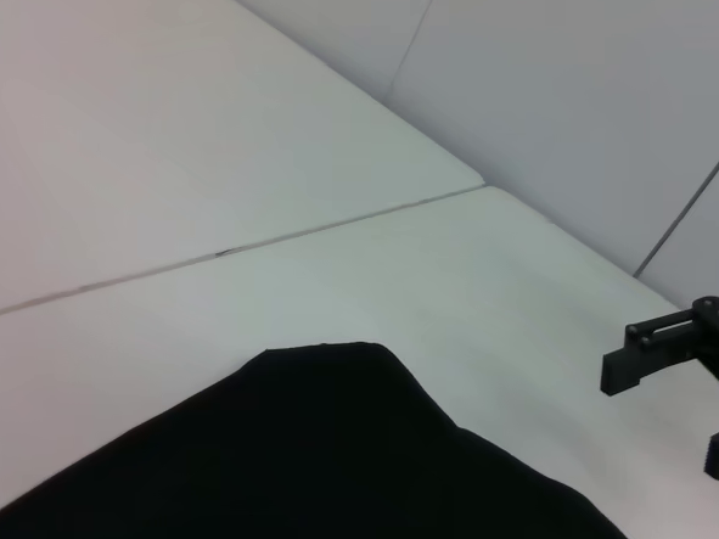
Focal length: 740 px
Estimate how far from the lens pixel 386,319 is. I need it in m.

0.527 m or so.

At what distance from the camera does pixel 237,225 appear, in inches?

21.3 in from the camera.

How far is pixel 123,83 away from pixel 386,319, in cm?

Straight line: 32.4 cm.

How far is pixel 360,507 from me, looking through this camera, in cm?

Around 36.7 cm.

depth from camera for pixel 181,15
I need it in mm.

Estimated at 874 mm.

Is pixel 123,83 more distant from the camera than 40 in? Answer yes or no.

No.

